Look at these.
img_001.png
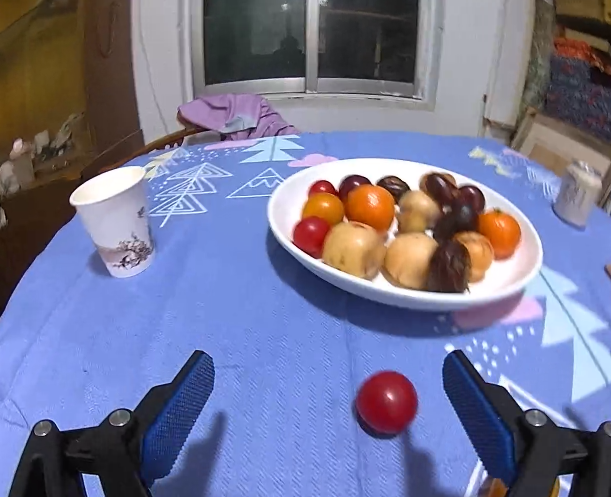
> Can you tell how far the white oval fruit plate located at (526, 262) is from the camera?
0.212 m
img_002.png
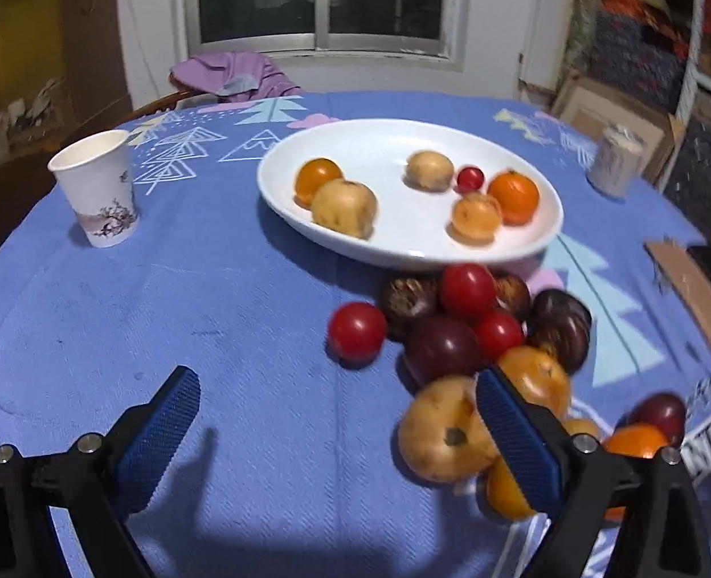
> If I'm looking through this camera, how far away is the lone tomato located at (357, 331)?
0.169 m
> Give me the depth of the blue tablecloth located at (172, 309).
0.198 m
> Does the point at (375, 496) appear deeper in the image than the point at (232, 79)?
nope
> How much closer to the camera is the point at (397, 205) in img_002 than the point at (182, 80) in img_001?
0.867 m
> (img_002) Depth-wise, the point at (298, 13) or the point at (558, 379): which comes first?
the point at (558, 379)
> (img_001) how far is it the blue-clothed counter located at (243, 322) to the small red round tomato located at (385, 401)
0.113 m
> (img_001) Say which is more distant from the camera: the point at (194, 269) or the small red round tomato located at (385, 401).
the point at (194, 269)
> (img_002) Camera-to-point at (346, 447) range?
0.149 m
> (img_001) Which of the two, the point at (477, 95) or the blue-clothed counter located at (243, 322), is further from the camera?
the point at (477, 95)
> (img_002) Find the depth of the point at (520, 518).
0.111 m
